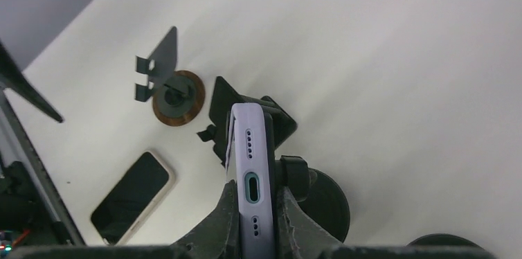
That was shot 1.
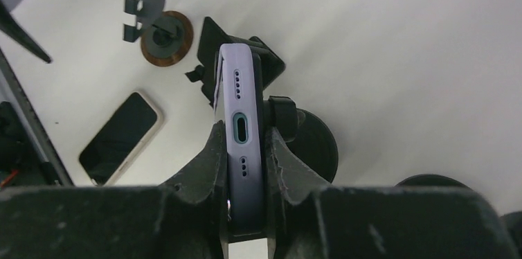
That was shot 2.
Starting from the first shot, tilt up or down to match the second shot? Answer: down
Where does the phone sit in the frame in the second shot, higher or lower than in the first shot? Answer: higher
